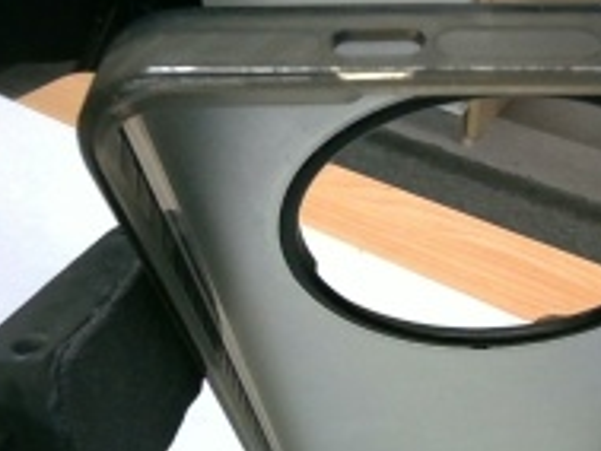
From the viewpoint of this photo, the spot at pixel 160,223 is 0.070 meters away.
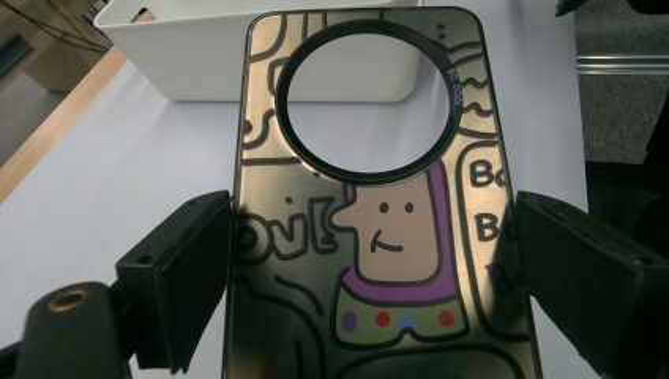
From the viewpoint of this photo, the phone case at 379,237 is 0.085 meters away.
